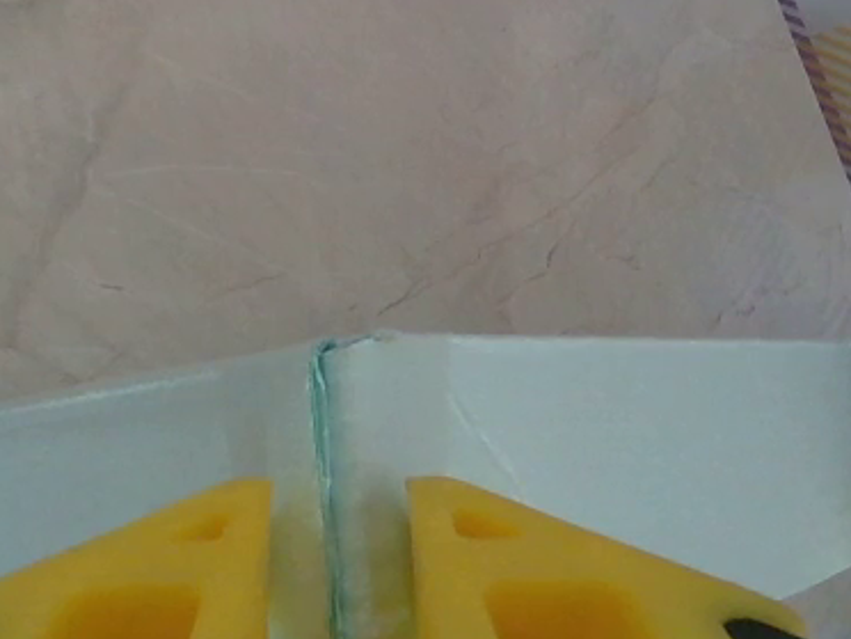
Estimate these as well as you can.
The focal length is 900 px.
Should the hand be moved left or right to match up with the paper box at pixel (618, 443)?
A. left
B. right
B

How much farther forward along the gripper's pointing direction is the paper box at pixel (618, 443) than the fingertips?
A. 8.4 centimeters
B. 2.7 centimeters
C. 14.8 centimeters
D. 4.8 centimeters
B

